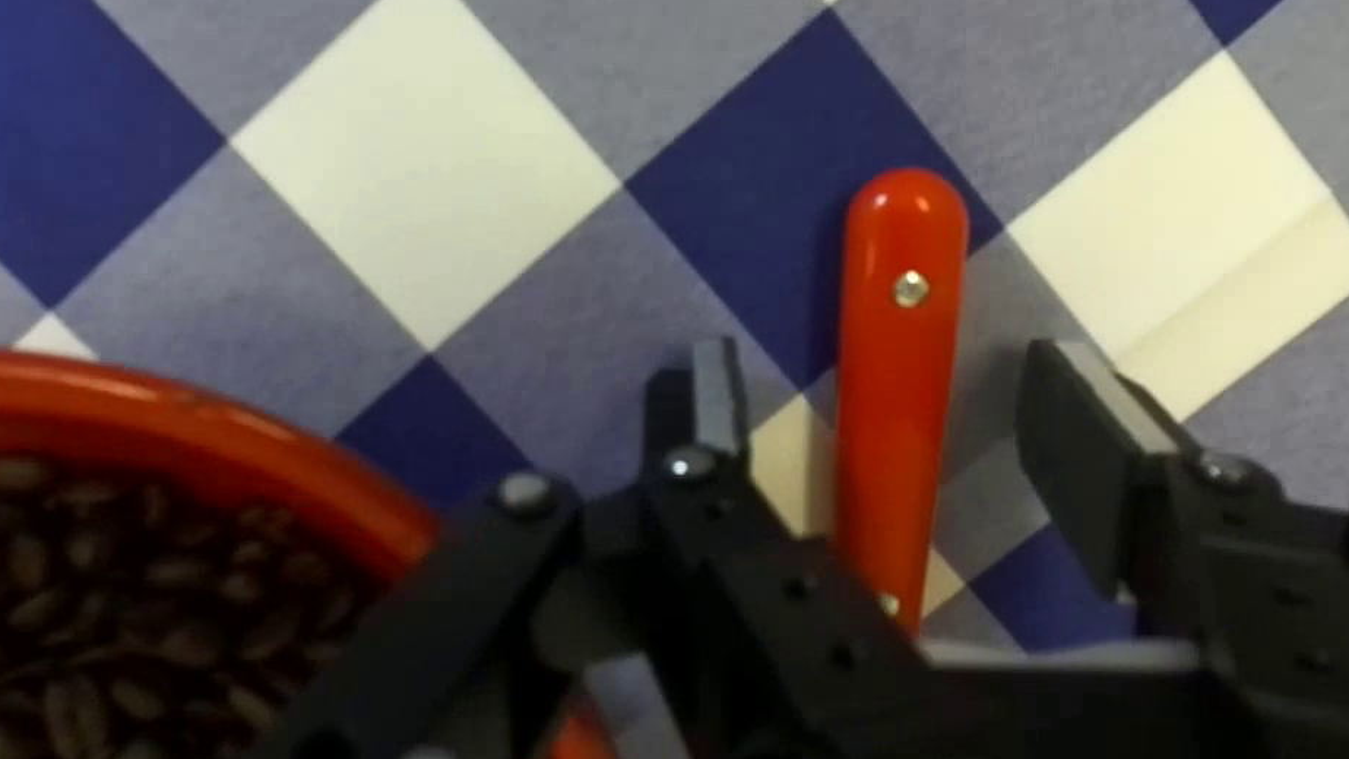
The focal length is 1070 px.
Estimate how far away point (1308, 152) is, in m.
0.168
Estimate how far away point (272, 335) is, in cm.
17.3
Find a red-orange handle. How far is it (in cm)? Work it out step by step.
Position in the image: (902, 250)
Endpoints: (837, 391), (948, 403)
Span in pixels = √((948 - 837)² + (403 - 391)²) = 112 px
Real span ≈ 1.7 cm
Depth = focal length · real span / span in pixels = 1070 · 1.7 / 112 = 16.2 cm
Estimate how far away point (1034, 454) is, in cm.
16.3
